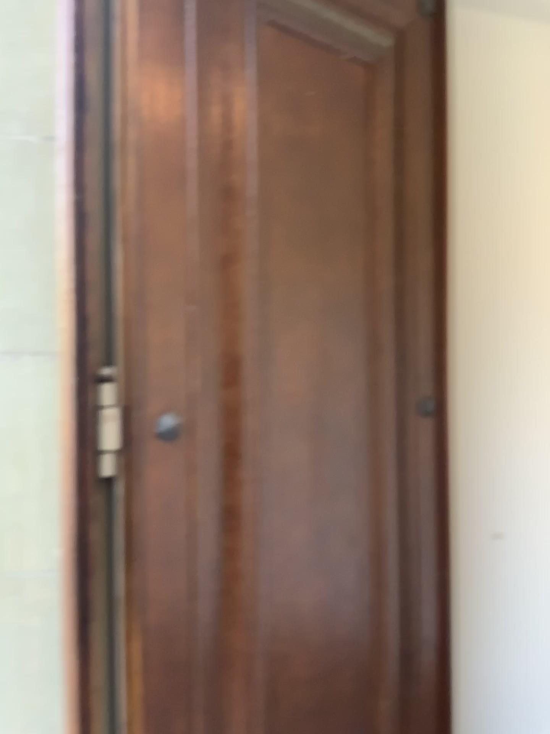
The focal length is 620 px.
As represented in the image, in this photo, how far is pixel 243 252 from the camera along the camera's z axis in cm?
150

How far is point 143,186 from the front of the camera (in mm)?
1355

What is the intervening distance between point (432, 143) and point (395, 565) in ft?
4.42

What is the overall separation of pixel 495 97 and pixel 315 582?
187cm

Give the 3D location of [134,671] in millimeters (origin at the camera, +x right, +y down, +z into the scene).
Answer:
(-301, 674, 1343)

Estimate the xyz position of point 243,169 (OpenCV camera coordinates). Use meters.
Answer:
(-0.07, -0.46, 1.51)

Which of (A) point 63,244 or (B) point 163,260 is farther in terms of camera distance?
(B) point 163,260

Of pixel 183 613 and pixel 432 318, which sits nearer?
pixel 183 613

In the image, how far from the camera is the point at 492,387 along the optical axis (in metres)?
2.36

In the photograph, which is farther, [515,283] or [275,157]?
[515,283]

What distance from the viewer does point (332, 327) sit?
68.4 inches

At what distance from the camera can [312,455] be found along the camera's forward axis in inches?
66.3

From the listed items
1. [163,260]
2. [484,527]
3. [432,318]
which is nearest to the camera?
[163,260]

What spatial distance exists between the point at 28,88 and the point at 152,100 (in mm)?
317

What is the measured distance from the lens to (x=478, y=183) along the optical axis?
2334mm

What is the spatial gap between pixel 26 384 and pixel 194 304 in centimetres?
44

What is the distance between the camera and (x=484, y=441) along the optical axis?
92.2 inches

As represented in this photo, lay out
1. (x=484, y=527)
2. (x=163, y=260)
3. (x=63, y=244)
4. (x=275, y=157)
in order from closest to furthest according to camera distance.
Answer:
(x=63, y=244), (x=163, y=260), (x=275, y=157), (x=484, y=527)

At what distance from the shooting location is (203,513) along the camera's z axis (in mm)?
1456

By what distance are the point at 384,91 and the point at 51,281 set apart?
3.81 feet

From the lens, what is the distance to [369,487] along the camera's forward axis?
181 cm

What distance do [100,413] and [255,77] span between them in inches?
35.6

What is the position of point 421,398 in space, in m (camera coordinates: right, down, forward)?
(0.47, 0.13, 1.99)
